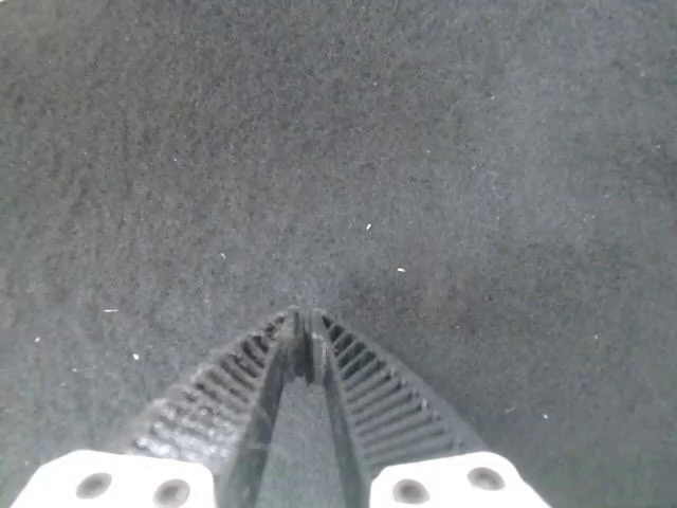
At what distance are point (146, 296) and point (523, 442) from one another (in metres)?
0.126

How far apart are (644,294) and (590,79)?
7.0cm

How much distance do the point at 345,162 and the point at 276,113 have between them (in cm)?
2.7

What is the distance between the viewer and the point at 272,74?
0.157m

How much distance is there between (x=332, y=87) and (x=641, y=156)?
0.101 meters

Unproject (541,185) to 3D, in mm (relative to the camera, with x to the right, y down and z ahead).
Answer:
(66, -19, 154)

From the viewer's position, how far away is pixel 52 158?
0.519 feet

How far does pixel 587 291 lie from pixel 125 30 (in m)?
0.171

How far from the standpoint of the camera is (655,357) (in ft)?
0.491

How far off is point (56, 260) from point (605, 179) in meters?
0.177

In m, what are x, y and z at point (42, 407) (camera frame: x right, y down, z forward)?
(-0.092, 0.051, 0.153)

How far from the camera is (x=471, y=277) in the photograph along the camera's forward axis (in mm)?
152

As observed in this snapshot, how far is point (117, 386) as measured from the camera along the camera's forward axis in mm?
151

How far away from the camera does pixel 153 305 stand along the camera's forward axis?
15.3 cm

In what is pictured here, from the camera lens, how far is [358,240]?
0.153 m

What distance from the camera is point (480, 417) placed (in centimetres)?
15.0

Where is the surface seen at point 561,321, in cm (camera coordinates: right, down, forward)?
(7.2, 2.3, 15.1)

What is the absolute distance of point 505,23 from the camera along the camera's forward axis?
0.516 ft
